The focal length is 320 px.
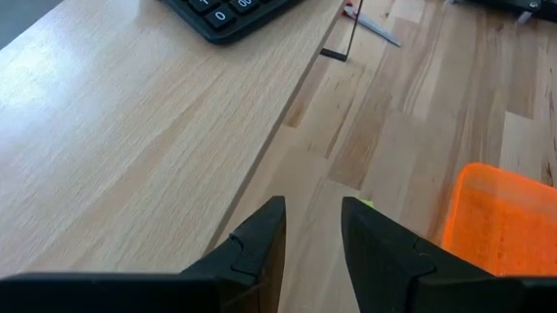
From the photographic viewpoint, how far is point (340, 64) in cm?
41.8

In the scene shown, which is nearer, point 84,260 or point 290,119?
point 84,260

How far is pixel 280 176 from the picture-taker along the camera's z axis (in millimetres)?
337

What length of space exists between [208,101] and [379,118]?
235mm

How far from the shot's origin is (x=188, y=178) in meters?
0.179

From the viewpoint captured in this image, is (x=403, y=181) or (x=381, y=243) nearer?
(x=381, y=243)

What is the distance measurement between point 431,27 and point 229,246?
49.4 cm

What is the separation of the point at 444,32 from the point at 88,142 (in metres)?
0.467

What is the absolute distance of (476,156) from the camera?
342 millimetres

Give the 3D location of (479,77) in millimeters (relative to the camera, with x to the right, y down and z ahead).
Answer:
(262, -103, 401)

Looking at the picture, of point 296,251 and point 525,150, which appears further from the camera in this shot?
point 525,150

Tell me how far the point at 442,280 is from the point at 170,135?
0.170m

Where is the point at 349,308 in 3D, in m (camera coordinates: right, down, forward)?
(0.062, 0.132, 0.271)

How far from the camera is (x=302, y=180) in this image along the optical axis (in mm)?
334

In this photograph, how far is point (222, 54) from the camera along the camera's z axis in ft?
0.738

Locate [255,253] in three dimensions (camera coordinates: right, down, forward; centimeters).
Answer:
(-0.5, 2.0, 6.6)

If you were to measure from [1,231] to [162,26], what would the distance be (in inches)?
6.41

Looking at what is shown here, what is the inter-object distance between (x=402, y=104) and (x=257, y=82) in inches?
9.41

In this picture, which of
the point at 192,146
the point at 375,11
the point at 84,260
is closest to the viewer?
the point at 84,260

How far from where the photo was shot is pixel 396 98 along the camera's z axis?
38.8 centimetres

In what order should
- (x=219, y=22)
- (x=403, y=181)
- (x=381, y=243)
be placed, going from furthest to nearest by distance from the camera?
(x=403, y=181)
(x=219, y=22)
(x=381, y=243)

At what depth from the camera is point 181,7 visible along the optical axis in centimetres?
22.5

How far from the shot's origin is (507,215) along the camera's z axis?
0.308m
